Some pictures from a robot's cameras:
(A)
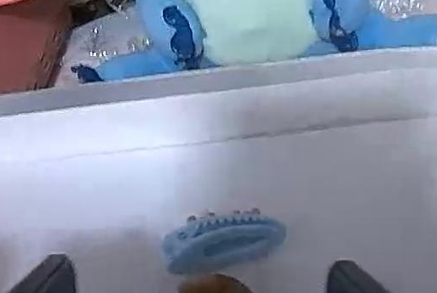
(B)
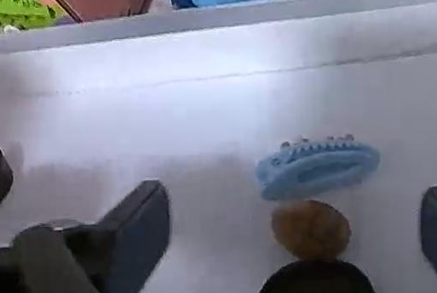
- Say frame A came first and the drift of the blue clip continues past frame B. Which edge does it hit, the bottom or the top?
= the top
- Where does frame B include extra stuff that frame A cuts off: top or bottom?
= bottom
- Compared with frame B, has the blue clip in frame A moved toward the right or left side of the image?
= left
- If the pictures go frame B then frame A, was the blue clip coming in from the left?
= no
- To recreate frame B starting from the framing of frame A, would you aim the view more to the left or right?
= left
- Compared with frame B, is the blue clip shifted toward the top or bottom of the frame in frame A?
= bottom
